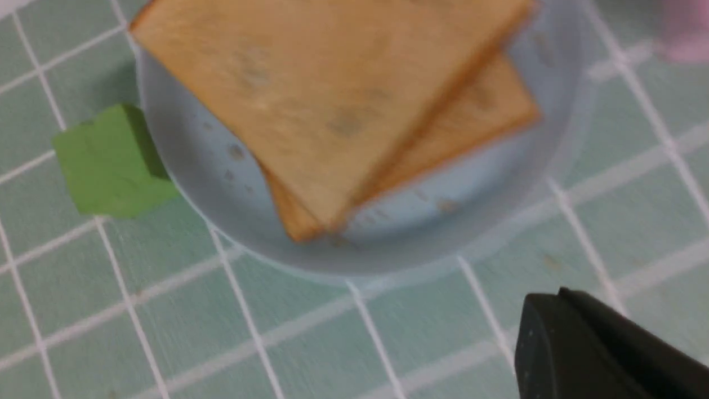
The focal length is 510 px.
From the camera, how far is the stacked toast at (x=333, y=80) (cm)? The depth is 19.8 centimeters.
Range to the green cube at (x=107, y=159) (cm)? I'd say 21.4 centimeters.
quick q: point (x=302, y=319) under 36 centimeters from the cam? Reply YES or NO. YES.
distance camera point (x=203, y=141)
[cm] Somewhere near 23.0 centimeters.
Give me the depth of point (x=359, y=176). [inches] That's 7.6 inches.
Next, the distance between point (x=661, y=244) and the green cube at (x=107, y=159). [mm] Best guess: 230 millimeters.
